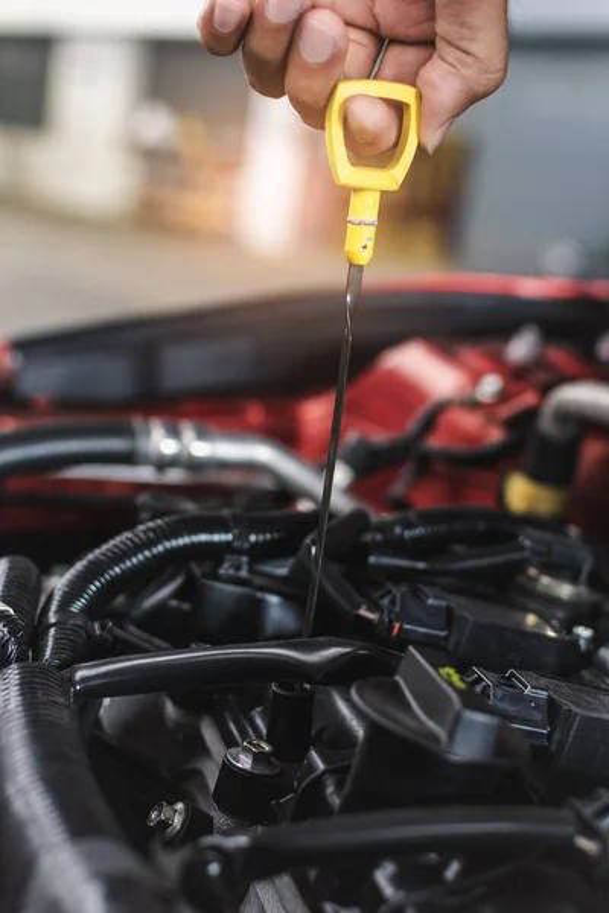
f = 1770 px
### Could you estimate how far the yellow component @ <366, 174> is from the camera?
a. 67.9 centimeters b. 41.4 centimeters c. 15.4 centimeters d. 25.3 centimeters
a. 67.9 centimeters

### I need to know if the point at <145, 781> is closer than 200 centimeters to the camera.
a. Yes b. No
a. Yes

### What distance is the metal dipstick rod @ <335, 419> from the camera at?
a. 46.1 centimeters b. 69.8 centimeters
b. 69.8 centimeters

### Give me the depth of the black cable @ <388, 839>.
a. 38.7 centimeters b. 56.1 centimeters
b. 56.1 centimeters

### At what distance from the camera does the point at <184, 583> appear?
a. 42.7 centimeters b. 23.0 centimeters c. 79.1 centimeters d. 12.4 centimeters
c. 79.1 centimeters

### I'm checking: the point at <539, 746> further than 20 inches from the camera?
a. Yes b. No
a. Yes

